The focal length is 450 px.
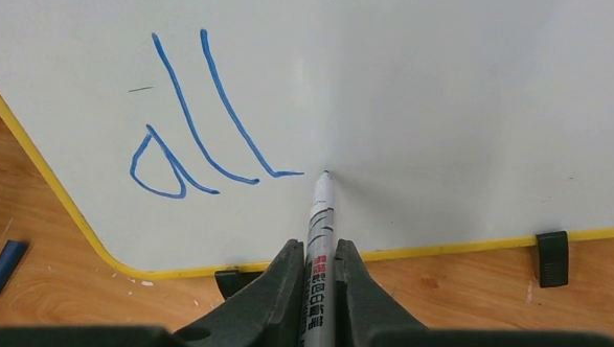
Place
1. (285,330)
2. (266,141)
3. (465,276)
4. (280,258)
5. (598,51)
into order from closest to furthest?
1. (285,330)
2. (280,258)
3. (598,51)
4. (266,141)
5. (465,276)

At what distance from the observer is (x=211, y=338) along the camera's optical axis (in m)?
0.073

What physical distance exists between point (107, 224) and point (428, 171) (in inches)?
6.43

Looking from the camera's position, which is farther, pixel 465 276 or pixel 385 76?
pixel 465 276

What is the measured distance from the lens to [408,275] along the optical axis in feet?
0.790

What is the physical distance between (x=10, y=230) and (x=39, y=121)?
0.176 meters

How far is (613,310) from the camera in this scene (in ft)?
0.670

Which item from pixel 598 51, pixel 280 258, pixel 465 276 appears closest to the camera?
pixel 280 258

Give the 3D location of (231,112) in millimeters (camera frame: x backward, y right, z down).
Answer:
(-189, -31, -25)

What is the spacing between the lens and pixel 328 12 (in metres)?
0.160

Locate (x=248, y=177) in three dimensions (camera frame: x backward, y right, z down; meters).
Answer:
(-0.206, -0.026, 0.002)

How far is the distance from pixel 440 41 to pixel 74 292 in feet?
0.915

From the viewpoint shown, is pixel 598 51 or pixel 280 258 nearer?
pixel 280 258

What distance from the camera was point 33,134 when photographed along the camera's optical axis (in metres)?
0.212

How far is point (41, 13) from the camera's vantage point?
18.0cm

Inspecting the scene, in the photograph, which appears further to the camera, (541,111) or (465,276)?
(465,276)

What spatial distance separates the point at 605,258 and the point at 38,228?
1.187 feet

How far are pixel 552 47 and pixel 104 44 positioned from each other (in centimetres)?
16.7

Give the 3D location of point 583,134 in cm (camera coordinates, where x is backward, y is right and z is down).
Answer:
(-16.7, 10.8, -1.5)

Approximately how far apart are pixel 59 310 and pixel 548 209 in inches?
11.92

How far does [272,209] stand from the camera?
21.5cm

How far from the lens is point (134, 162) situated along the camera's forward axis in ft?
0.697

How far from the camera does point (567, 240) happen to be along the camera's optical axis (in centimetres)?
19.1
